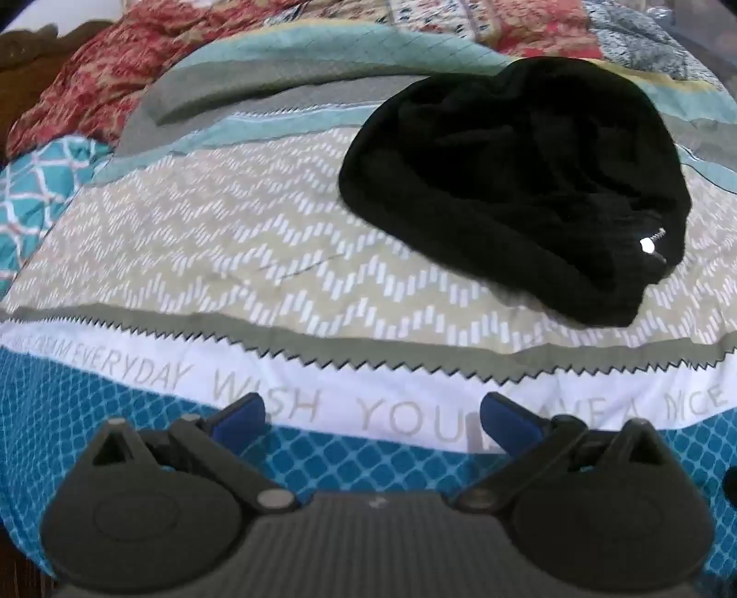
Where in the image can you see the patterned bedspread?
(231,238)

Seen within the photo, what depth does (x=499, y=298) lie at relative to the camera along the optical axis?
198mm

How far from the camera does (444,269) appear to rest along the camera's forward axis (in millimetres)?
214

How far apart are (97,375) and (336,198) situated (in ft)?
0.746

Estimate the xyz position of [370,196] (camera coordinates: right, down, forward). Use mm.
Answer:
(-5, -89, 242)

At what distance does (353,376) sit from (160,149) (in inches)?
20.85

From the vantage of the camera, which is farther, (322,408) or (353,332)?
(353,332)

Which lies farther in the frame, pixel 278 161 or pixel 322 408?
pixel 278 161

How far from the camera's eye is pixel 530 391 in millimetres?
160

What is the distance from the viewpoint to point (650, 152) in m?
0.185

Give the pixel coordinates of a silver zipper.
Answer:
(652, 241)

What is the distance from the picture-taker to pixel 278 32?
0.437 meters

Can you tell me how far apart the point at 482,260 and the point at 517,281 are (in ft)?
0.081

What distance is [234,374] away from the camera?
17.1 centimetres

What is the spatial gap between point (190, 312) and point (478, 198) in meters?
0.209

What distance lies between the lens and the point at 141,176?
37.5 centimetres

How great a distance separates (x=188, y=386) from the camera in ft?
0.540

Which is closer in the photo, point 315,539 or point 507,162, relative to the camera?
point 315,539

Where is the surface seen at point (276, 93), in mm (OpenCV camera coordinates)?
(-169, -374, 465)
